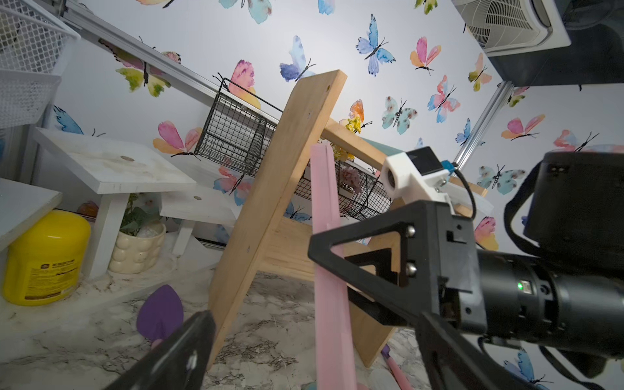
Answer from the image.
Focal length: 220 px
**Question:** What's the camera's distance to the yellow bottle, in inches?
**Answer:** 12.1 inches

